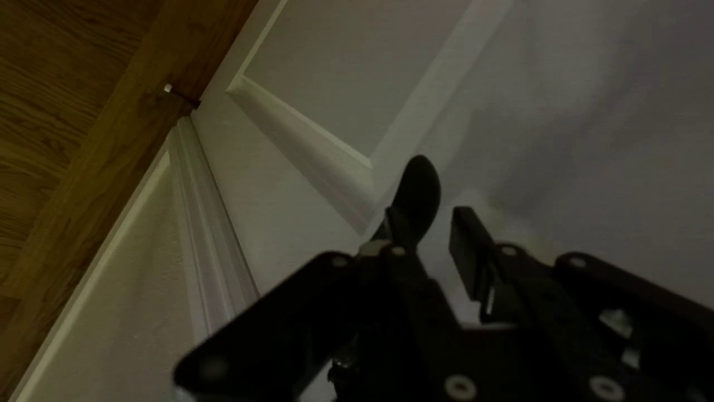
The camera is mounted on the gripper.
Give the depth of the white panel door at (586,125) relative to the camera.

7.9 inches

